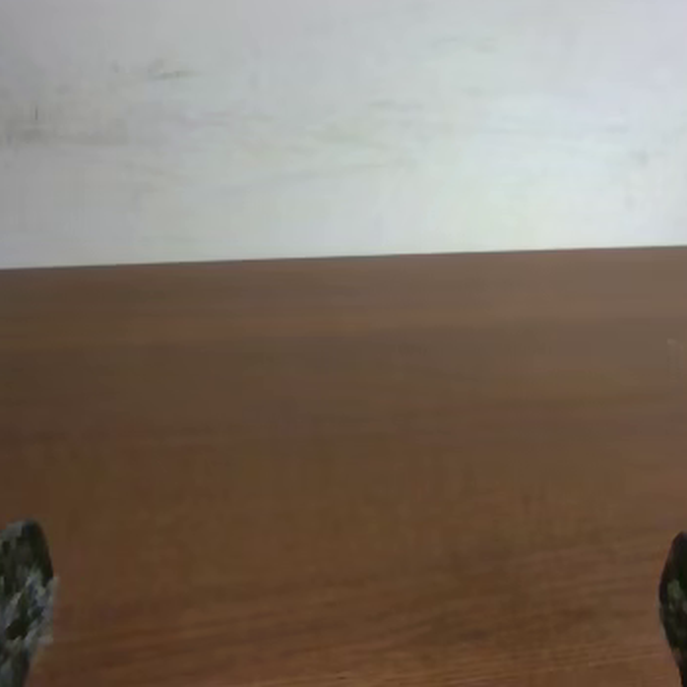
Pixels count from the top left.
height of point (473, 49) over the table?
It's 192 millimetres up.
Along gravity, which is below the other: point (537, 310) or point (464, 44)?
It's point (537, 310).
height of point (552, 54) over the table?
It's 190 millimetres up.
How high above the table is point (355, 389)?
It's 0 millimetres up.
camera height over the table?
The camera is at 250 millimetres.
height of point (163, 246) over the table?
Its height is 16 millimetres.
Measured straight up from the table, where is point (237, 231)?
It's 28 millimetres up.
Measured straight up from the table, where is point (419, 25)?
Its height is 211 millimetres.
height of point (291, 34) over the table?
It's 201 millimetres up.
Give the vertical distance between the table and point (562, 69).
Its height is 178 millimetres.
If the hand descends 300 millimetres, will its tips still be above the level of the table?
Nope.
